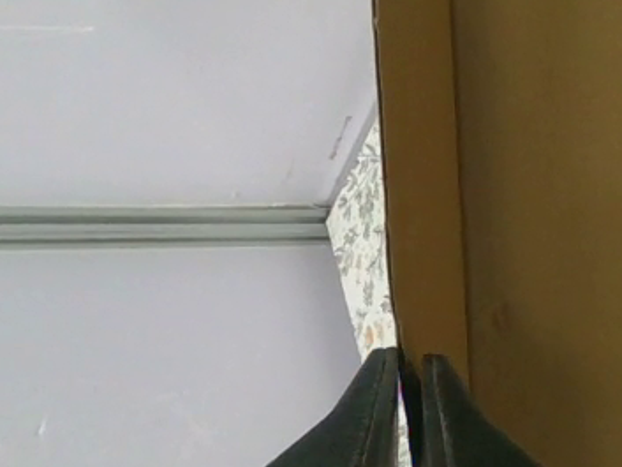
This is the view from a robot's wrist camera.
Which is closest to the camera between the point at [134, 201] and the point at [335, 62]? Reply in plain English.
The point at [335, 62], I think.
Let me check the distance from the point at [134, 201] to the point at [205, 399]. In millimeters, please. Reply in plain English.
Around 206 mm.
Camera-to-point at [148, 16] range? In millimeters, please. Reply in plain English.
Its depth is about 591 mm.
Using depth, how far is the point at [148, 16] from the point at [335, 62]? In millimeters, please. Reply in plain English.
Close to 159 mm.
